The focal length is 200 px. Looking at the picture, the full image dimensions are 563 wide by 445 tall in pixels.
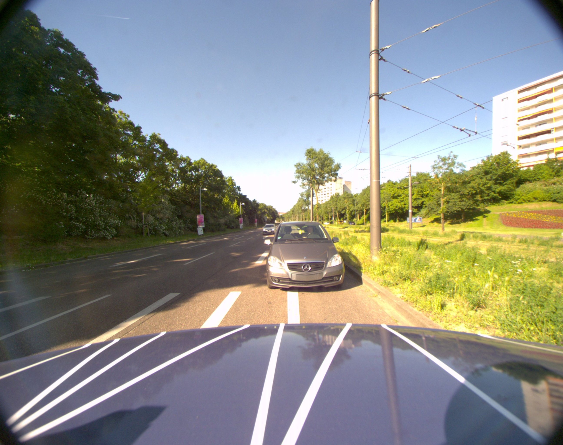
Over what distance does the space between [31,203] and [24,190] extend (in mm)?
804

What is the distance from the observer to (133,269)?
8.06 meters

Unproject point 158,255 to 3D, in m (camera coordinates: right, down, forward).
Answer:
(-7.09, 1.78, 11.33)

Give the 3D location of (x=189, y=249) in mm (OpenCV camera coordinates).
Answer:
(-6640, 1728, 14056)

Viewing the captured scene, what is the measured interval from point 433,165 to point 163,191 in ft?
97.8

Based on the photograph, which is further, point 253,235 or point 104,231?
point 253,235

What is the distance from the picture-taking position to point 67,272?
7.74 meters

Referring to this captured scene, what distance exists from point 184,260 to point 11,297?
16.4ft

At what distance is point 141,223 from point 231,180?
38238 millimetres

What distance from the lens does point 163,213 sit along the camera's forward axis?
2300cm

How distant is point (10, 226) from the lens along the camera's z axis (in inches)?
433

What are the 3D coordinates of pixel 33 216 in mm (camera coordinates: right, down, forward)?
(-14849, -517, 11803)

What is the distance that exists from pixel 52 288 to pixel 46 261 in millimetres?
5634

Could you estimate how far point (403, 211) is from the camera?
46777 millimetres

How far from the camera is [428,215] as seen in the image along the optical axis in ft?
144

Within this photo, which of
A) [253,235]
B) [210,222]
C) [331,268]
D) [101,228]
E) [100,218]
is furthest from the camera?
[210,222]

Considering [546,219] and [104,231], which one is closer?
[104,231]

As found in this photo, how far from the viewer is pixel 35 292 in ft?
17.8

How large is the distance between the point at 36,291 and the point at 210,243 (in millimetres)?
11717

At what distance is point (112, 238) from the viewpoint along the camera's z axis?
1601cm

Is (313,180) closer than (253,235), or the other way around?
(313,180)

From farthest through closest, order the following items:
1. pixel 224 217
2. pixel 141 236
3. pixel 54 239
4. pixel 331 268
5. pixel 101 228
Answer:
1. pixel 224 217
2. pixel 141 236
3. pixel 101 228
4. pixel 54 239
5. pixel 331 268

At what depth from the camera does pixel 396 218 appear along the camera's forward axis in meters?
54.0
